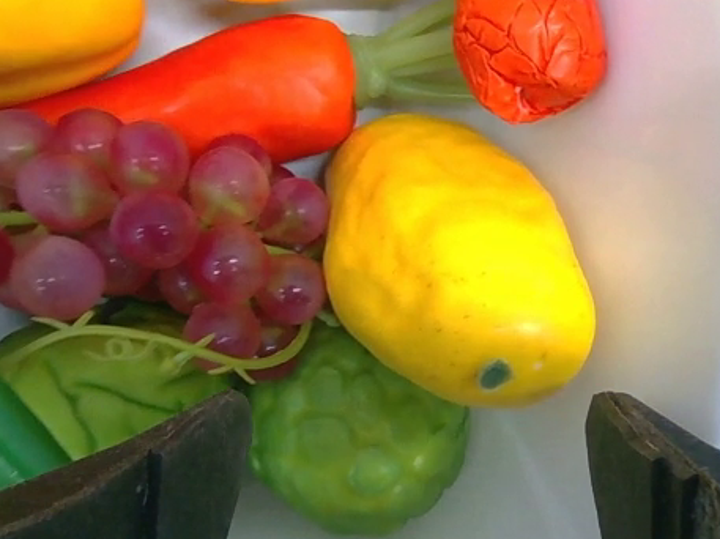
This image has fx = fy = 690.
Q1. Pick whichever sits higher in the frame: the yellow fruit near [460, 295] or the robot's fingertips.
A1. the yellow fruit near [460, 295]

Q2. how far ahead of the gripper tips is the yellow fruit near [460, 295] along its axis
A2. 1.6 cm

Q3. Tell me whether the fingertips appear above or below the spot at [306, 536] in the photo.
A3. above

